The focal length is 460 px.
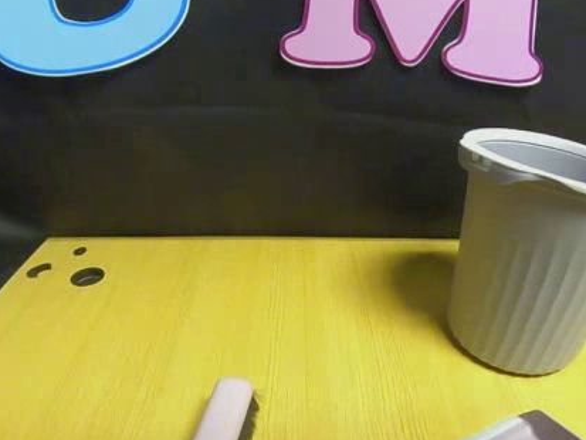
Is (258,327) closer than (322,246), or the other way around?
(258,327)

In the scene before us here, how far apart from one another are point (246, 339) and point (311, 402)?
0.384ft

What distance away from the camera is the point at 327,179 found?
602 millimetres

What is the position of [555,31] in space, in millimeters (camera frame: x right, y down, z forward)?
(335, -289, 469)

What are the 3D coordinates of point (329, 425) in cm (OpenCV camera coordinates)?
(3.5, 20.5, 36.3)

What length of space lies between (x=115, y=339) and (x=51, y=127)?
0.320 m

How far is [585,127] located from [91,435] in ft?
2.399

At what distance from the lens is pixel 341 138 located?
1.865 ft

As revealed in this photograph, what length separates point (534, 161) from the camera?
0.465m

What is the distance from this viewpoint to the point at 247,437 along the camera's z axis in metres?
0.346

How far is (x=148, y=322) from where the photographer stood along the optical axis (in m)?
0.496

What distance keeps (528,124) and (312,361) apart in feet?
1.467

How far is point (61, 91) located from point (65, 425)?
0.434m

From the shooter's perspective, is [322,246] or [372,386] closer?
[372,386]

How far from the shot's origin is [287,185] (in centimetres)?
60.6

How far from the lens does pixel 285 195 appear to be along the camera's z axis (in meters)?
0.615

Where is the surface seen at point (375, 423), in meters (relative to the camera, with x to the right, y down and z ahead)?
(0.077, 0.206, 0.366)

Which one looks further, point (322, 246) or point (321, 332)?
point (322, 246)

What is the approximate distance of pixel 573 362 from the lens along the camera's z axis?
17.23 inches

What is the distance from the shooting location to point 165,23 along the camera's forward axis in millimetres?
448

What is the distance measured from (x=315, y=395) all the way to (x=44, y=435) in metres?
0.264
